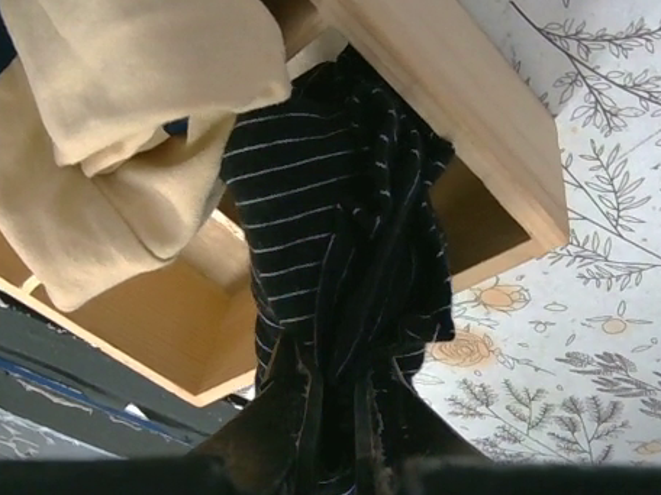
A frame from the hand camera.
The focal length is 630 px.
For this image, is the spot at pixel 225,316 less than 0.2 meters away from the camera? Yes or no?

No.

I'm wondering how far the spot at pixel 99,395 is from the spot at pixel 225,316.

Between the spot at pixel 225,316 and the spot at pixel 99,395, the distance is 0.15 meters.

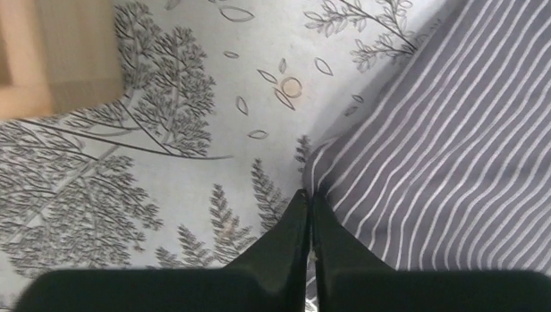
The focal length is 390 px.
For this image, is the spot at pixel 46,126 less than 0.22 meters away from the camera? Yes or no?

Yes.

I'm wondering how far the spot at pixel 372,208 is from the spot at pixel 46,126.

Between the spot at pixel 46,126 and the spot at pixel 372,208, the distance is 0.12 meters.

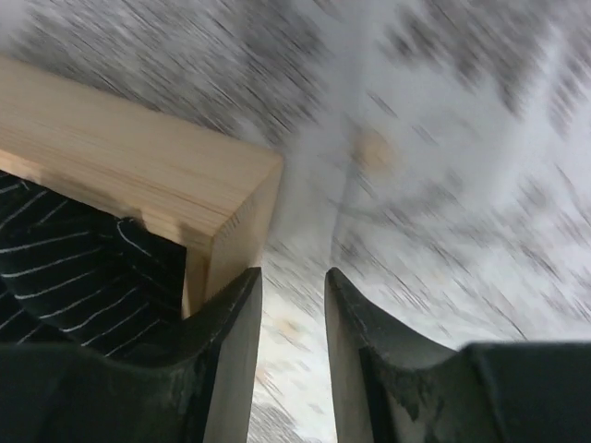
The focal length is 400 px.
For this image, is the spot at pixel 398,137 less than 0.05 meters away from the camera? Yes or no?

No.

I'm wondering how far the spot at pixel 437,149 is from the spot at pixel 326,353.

Between the spot at pixel 326,353 and the spot at pixel 437,149, the distance is 0.10 meters.

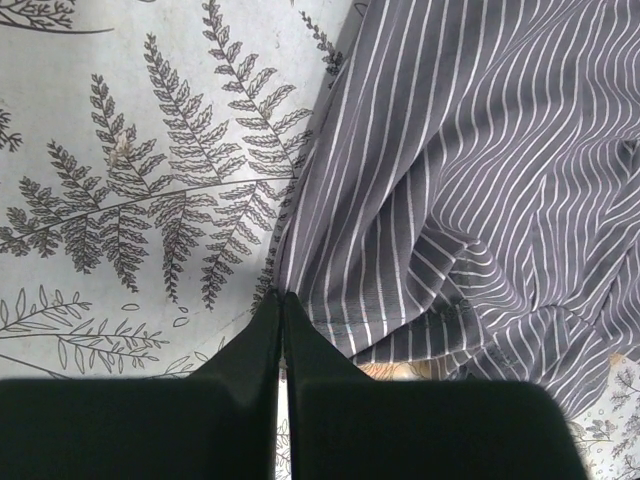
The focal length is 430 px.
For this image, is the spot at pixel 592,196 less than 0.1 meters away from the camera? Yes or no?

No.

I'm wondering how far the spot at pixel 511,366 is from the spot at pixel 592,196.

Between the spot at pixel 592,196 and the spot at pixel 511,366, the distance is 0.09 meters.

